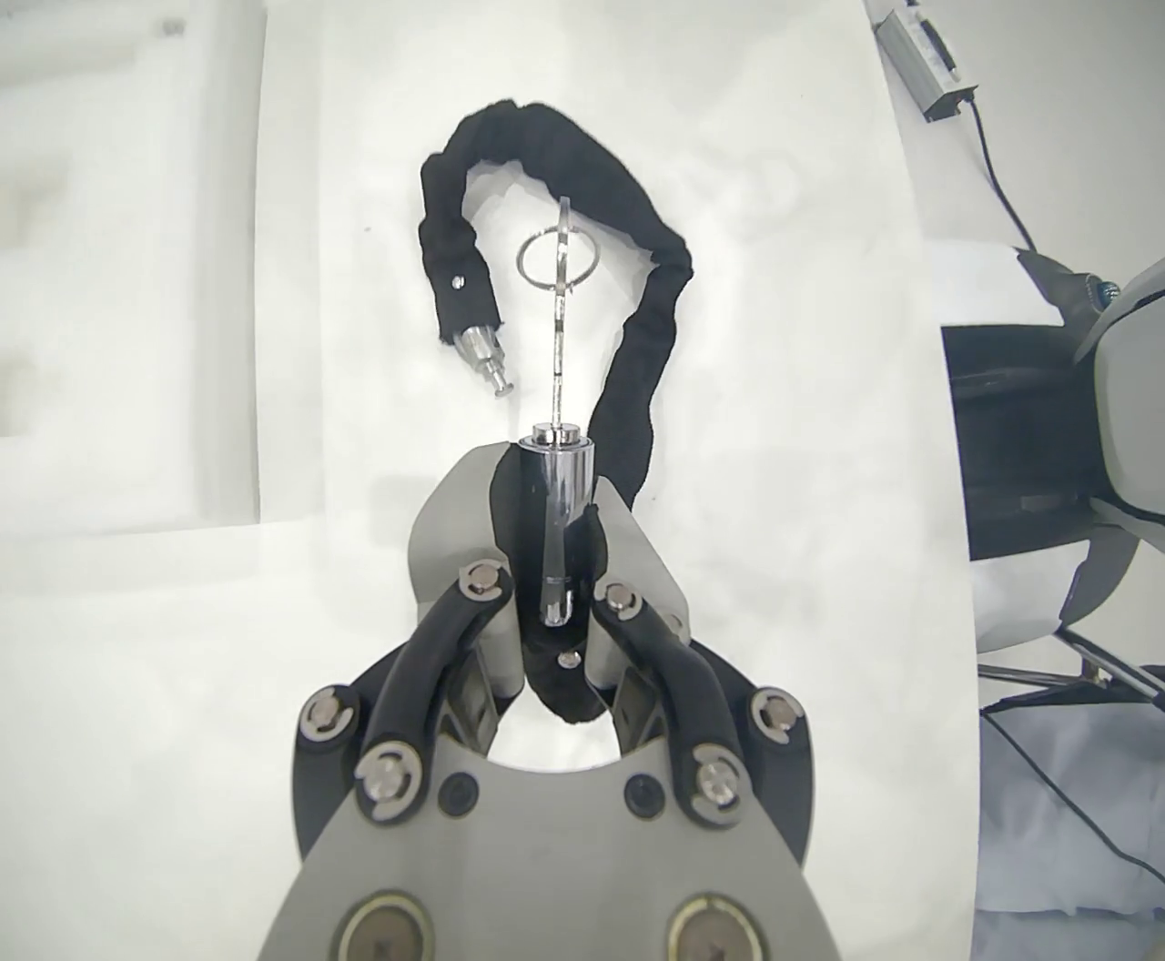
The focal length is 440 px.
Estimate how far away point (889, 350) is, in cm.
25.5
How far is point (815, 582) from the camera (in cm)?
24.4
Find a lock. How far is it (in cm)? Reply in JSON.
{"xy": [555, 482], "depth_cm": 10.7}
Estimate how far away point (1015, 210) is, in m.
1.003
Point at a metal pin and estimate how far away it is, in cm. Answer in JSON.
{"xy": [483, 358], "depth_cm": 22.3}
